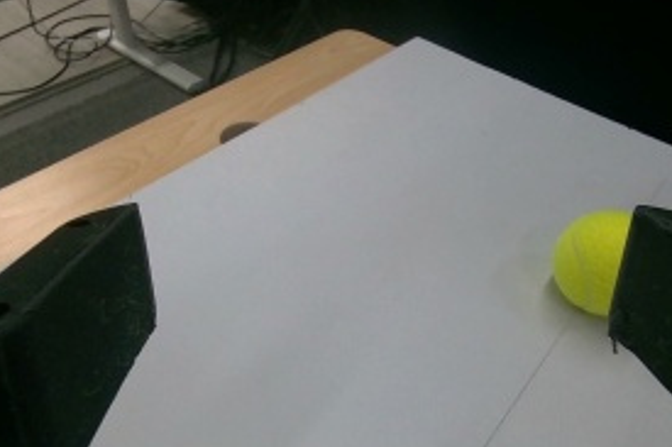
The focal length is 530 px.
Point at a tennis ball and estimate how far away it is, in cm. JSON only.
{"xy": [592, 240], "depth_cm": 31.5}
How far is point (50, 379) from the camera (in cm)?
6.6
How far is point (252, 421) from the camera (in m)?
0.28
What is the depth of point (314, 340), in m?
0.32
